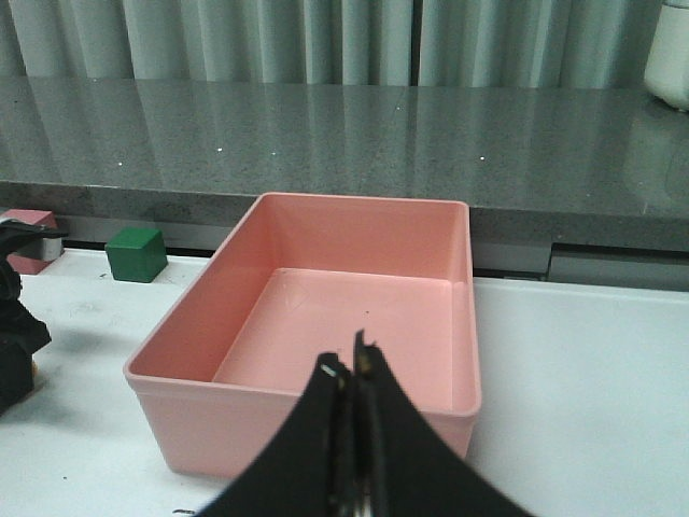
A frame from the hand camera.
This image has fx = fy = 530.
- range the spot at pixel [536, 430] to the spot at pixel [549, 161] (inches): 16.2
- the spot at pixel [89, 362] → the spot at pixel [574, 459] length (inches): 17.4
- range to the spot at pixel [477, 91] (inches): 43.2
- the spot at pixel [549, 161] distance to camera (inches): 28.6
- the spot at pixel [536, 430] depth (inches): 17.2
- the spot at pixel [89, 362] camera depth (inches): 20.6
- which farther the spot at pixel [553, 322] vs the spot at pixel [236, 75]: spot at pixel [236, 75]
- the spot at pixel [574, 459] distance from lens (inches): 16.2
